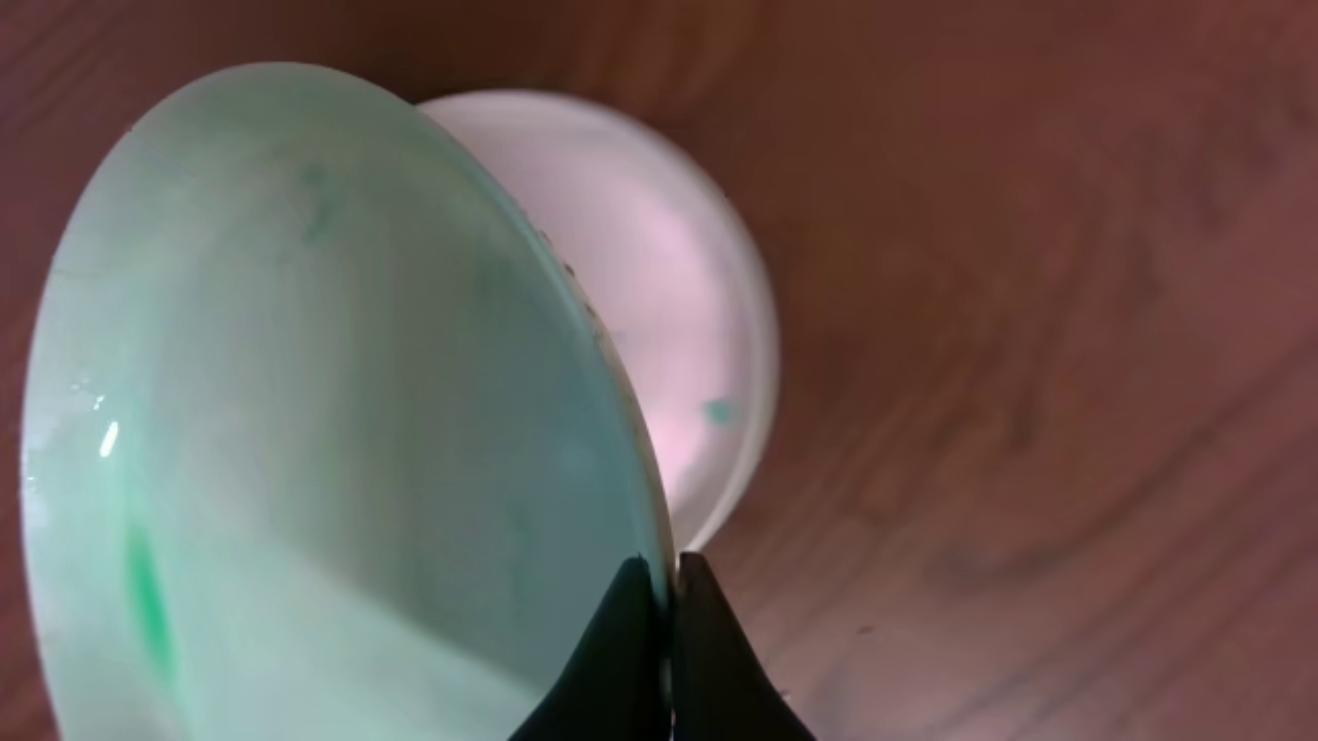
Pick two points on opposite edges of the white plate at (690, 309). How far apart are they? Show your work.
Actual size ≈ 15.0 cm
Edges: (540, 93), (754, 463)
Apparent size = √((754 - 540)² + (463 - 93)²) = 427 px
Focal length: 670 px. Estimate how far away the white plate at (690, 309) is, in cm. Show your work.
Distance from the camera = focal length × actual size / apparent size = 670 × 15.0 / 427 = 23.5 cm
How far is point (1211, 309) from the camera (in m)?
0.240
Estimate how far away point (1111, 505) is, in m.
0.233
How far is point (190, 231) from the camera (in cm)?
14.3
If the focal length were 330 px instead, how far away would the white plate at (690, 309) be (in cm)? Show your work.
Distance from the camera = focal length × actual size / apparent size = 330 × 15.0 / 427 = 11.6 cm
